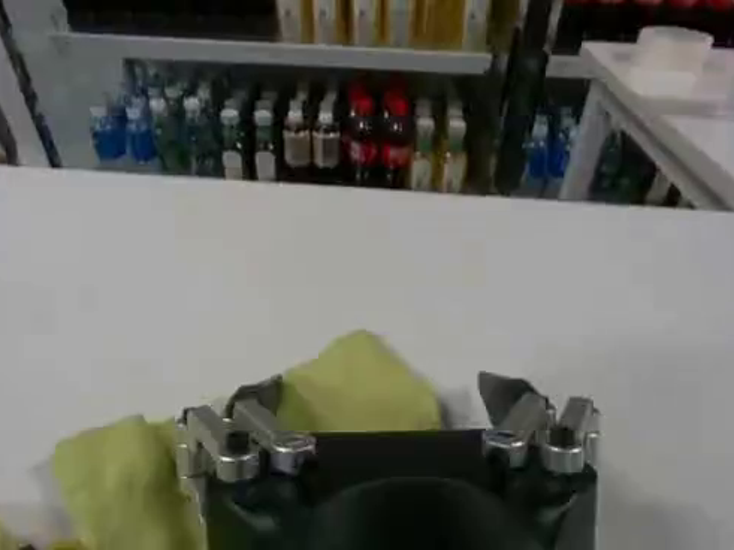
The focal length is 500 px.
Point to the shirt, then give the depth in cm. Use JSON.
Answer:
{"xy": [355, 384], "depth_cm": 22.9}

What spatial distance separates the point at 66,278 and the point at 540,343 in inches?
10.59

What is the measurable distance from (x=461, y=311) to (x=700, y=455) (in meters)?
0.127

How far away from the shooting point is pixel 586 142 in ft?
2.895

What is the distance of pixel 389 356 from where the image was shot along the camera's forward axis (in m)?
0.243

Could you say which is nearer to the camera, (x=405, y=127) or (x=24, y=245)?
(x=24, y=245)

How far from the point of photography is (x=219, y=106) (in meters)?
1.133

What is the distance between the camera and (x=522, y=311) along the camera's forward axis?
27.7 centimetres

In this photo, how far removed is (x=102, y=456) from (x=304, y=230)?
0.600ft

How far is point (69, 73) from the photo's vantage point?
1.086 m

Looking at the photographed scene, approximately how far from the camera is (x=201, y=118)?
108.9 centimetres

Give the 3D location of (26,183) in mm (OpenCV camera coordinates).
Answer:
(-254, -68, 370)

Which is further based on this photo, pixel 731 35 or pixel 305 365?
pixel 731 35

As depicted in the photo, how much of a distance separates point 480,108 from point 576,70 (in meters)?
0.204

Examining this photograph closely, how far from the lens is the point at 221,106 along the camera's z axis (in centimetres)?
113.9

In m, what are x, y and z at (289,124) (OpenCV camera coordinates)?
(-0.168, -0.324, 1.078)

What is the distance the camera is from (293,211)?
0.351 m
